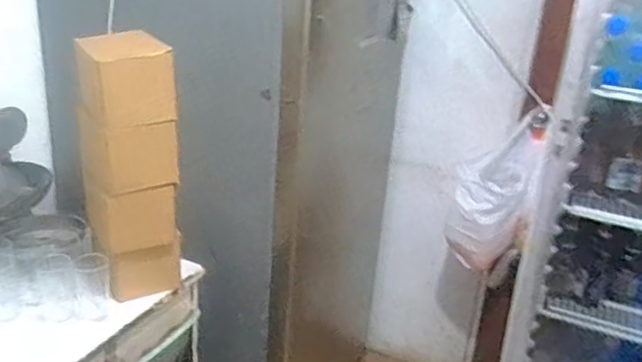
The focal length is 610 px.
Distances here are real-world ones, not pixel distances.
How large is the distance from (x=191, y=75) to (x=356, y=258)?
1.127 meters

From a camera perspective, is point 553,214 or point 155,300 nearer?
point 155,300

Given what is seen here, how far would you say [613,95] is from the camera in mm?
1333

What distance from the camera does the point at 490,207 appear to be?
188.3 cm

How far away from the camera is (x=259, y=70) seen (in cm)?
138.8

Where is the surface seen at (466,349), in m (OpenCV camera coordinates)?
(0.598, 0.697, 2.559)

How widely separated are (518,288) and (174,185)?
870 mm

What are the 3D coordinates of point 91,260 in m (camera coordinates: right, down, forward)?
(-0.453, 0.157, 1.176)

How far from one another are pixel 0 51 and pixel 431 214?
156.7cm

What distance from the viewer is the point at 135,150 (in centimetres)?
112.1

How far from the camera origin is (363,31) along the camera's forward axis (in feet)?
5.565

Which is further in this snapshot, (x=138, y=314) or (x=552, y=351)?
(x=552, y=351)

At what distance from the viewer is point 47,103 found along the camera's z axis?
5.682ft

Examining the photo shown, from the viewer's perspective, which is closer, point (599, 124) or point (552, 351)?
point (599, 124)

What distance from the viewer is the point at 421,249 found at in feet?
7.911

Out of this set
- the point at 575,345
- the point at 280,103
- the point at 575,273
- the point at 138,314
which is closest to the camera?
the point at 138,314

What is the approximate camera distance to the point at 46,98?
172.4 centimetres

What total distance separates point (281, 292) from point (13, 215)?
2.247 ft

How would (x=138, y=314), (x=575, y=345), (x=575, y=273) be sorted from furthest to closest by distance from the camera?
1. (x=575, y=345)
2. (x=575, y=273)
3. (x=138, y=314)

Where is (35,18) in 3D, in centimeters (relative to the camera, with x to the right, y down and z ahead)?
(-78.7, -44.9, 164.6)

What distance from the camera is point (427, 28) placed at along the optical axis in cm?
210.9

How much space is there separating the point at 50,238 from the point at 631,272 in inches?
56.04

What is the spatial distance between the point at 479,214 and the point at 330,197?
1.532 ft
